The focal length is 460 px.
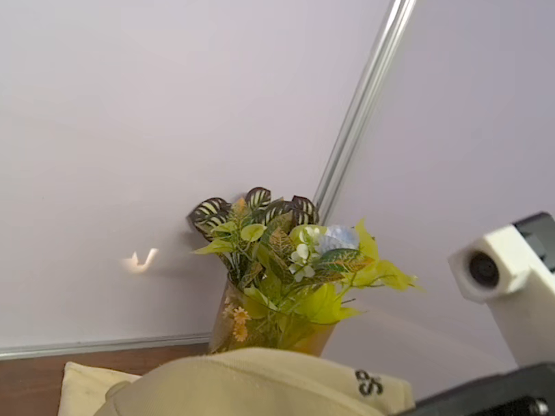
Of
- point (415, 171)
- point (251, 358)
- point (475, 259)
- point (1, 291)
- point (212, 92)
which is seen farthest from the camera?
point (415, 171)

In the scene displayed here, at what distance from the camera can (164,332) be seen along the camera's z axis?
2.459 ft

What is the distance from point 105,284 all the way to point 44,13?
0.342 meters

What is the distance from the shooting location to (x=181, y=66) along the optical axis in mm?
625

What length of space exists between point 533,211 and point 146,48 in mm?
547

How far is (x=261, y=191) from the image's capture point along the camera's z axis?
0.706 meters

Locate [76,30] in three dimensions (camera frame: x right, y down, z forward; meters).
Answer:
(-0.228, -0.186, 0.509)

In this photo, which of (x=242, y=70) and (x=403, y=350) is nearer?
(x=242, y=70)

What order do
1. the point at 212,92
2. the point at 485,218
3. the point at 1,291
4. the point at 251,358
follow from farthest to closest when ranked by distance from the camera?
the point at 485,218 > the point at 212,92 > the point at 1,291 > the point at 251,358

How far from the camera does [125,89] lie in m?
0.574

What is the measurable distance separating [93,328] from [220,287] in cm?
24.3

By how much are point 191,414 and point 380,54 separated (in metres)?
0.759

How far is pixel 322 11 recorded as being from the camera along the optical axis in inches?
30.48

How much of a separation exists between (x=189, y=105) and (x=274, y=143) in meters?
0.183

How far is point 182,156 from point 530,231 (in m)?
0.478

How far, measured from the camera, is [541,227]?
0.286 m

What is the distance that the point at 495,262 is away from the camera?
0.280 metres

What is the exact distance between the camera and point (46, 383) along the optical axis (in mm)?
509

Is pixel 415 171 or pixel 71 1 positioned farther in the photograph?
pixel 415 171

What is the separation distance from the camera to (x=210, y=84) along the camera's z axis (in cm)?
66.8

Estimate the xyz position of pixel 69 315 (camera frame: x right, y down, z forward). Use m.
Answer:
(-0.302, 0.145, 0.609)

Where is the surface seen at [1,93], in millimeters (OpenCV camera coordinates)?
(-301, -119, 467)
